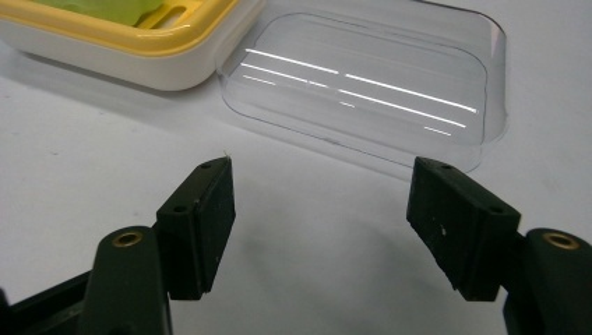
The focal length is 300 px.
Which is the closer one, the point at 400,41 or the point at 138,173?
the point at 138,173

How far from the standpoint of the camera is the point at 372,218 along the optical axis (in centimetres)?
11.8

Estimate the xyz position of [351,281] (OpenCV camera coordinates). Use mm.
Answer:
(19, 40, 106)

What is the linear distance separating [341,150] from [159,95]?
9.6 cm

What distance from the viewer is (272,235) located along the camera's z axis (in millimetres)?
114

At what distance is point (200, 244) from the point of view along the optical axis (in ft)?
0.228

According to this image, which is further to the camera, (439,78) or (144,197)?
(439,78)

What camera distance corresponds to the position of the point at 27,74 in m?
0.163

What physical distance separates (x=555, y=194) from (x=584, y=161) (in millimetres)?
27

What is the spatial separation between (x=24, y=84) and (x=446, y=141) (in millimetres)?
216

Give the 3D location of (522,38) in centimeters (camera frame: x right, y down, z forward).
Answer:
(13.8, -7.8, 18.3)

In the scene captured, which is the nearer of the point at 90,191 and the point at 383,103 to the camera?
the point at 90,191

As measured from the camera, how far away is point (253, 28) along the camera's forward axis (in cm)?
18.4

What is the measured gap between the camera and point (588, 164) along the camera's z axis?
133 millimetres

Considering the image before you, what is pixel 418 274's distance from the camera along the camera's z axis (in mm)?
107

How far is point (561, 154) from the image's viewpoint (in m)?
0.136

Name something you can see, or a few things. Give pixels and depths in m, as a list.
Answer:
- dish (126, 38): 0.126 m
- lid (363, 84): 0.159 m

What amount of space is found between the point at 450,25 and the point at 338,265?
16.8 cm
